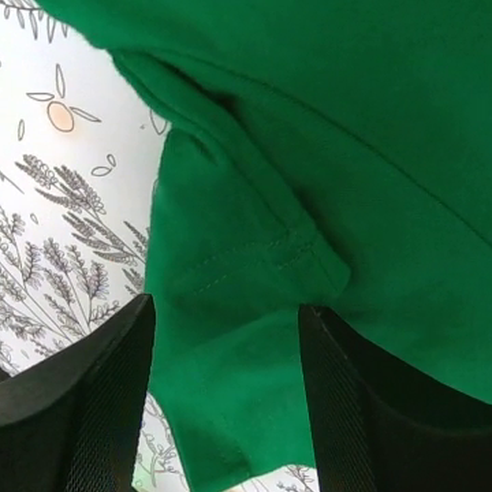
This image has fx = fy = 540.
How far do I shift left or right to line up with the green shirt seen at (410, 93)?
1.4 inches right
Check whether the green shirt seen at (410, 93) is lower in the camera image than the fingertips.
no
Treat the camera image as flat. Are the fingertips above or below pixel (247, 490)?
above
